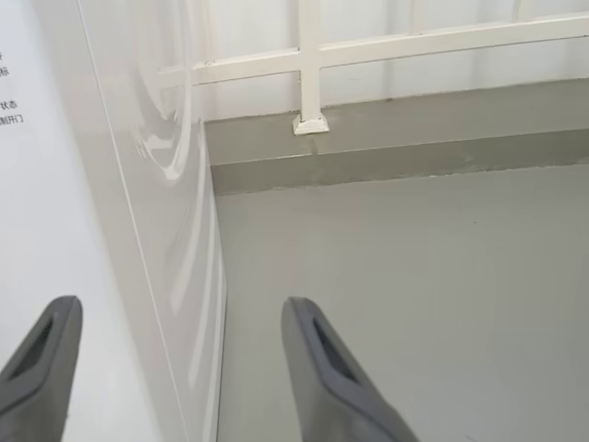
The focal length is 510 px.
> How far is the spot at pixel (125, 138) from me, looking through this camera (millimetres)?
about 301 mm
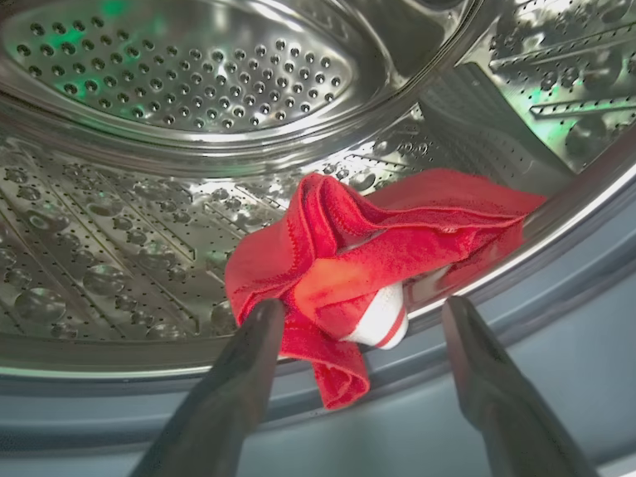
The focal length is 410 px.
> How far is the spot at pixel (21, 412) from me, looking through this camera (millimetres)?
about 163 mm
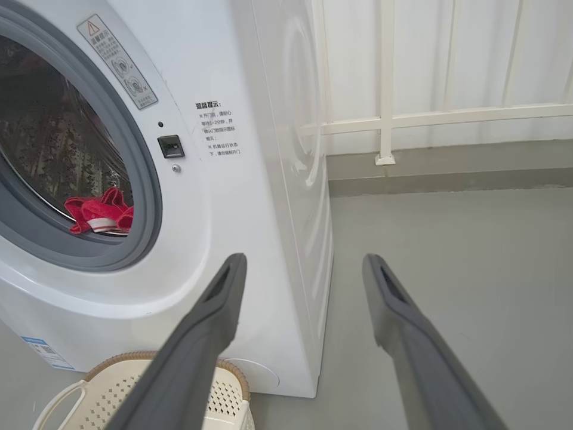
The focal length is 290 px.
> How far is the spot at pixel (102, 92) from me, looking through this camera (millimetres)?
about 293 mm
